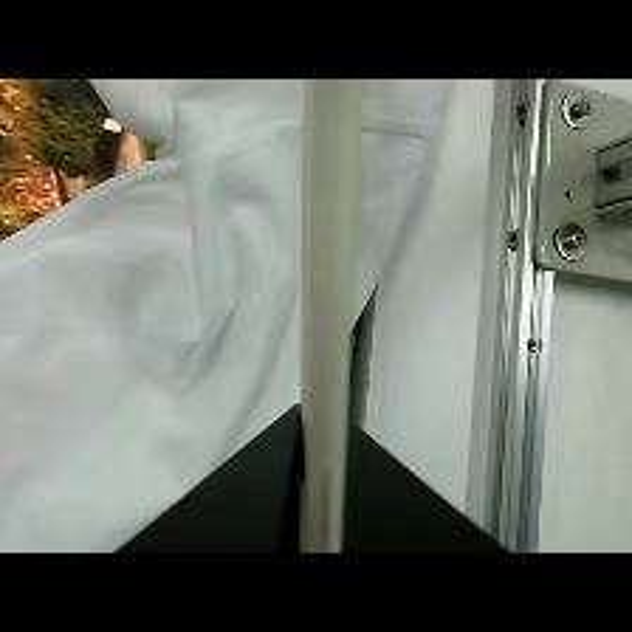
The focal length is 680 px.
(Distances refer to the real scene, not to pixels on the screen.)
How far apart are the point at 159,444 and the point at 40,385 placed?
5.4cm

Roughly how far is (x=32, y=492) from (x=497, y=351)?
0.23 meters

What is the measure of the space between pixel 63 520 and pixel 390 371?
0.16 m

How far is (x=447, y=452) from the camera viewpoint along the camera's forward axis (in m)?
0.34

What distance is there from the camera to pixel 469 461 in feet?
1.15

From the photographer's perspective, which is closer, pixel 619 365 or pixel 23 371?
pixel 23 371

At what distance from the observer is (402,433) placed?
335 mm

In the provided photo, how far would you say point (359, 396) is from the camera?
0.33m

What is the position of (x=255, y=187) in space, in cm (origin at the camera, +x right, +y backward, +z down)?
(-1.7, -30.0, -6.2)

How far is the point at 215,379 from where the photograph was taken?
0.962 ft

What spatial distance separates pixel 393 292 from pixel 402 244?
0.03m

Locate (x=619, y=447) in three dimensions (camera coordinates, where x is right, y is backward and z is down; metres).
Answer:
(0.185, -0.385, 0.069)

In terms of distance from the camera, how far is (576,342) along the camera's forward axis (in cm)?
37.5

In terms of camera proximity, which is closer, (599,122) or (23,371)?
(23,371)

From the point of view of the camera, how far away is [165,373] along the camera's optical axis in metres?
0.29

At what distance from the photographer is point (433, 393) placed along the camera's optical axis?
343 millimetres

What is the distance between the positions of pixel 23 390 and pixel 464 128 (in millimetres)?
248

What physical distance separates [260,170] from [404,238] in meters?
0.08

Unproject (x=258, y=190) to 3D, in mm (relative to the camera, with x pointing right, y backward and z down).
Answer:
(-16, -300, -60)

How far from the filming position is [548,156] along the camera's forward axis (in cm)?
35.4
